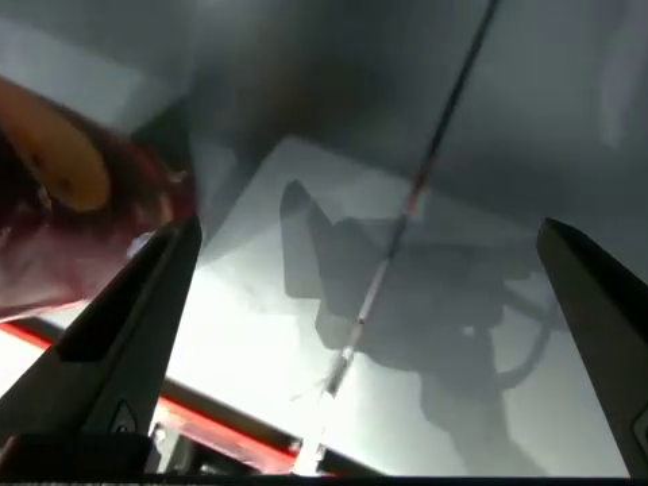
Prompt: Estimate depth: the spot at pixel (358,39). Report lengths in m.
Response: It's roughly 0.203 metres from the lens.

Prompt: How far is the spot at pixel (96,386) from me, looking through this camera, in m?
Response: I'd estimate 0.072 metres.

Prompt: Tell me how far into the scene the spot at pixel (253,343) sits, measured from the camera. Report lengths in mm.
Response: Maybe 199 millimetres.

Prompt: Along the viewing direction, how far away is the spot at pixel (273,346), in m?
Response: 0.198 metres.

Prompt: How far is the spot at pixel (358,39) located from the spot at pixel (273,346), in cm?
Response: About 14.5 centimetres, straight-line.

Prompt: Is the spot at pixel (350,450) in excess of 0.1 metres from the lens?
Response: yes

